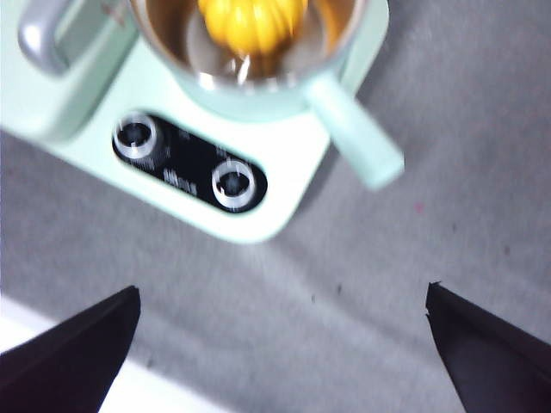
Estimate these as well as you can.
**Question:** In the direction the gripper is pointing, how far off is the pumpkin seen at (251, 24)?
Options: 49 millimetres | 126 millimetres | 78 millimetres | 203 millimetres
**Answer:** 203 millimetres

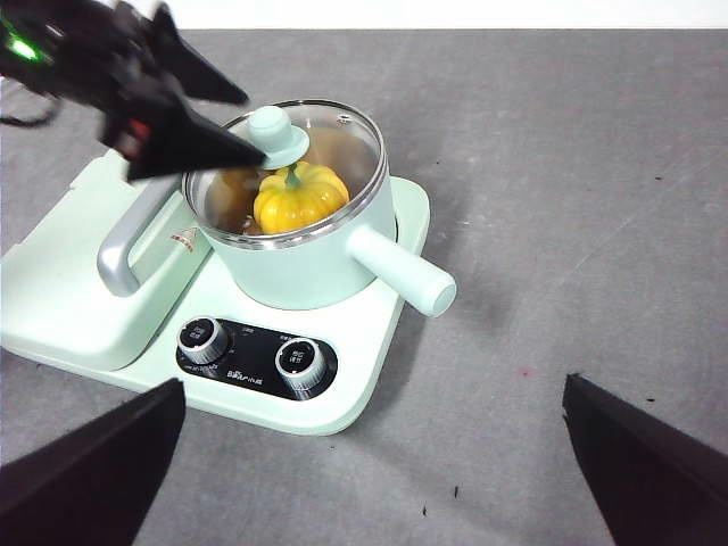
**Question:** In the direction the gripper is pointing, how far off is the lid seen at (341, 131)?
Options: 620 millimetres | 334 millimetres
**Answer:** 334 millimetres

